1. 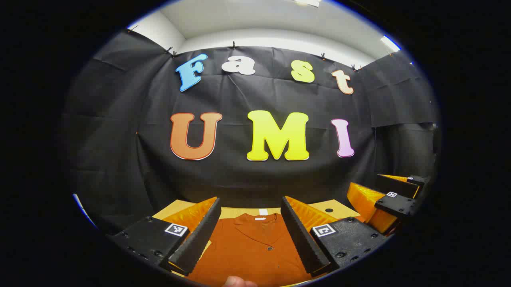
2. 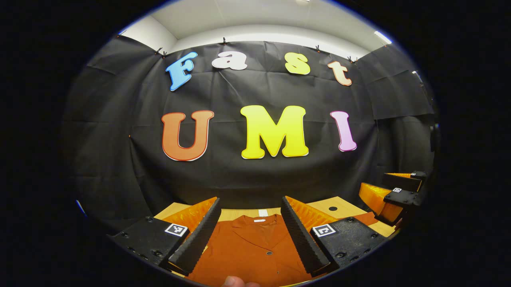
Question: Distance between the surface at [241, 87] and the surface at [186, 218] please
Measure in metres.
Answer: 0.706 m

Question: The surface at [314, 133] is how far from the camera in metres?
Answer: 0.637 m

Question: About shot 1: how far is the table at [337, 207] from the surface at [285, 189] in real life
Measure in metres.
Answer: 0.380 m

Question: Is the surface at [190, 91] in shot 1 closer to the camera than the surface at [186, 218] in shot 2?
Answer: no

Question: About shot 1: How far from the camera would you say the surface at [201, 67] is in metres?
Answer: 0.692 m

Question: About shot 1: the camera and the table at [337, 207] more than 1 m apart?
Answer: no

